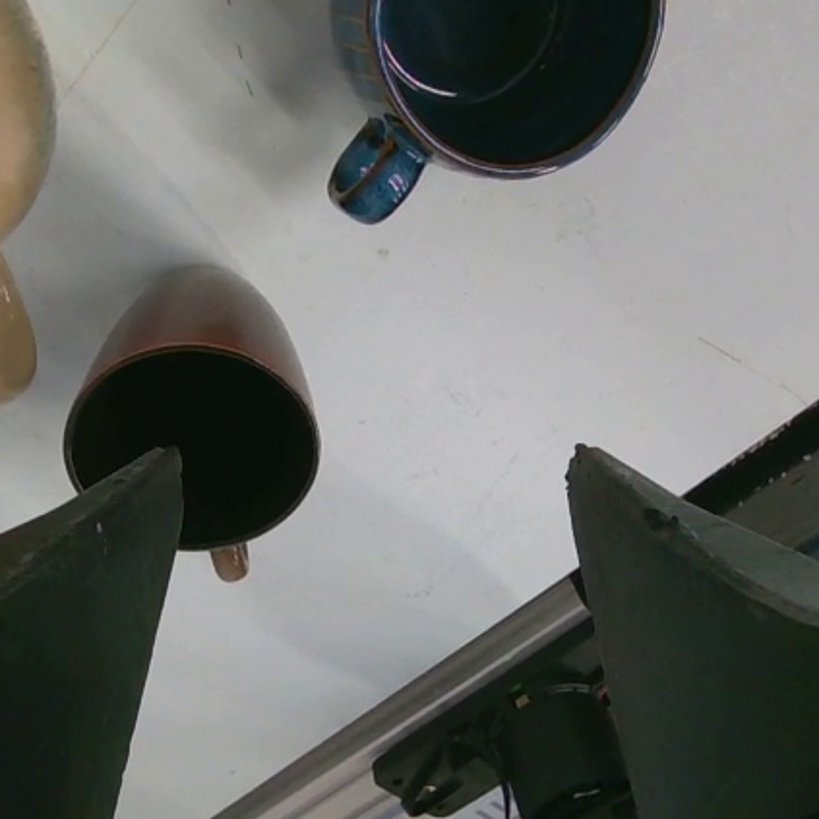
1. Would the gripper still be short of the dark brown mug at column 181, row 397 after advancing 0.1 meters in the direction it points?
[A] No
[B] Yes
A
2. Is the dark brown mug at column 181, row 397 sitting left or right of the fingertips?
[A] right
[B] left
B
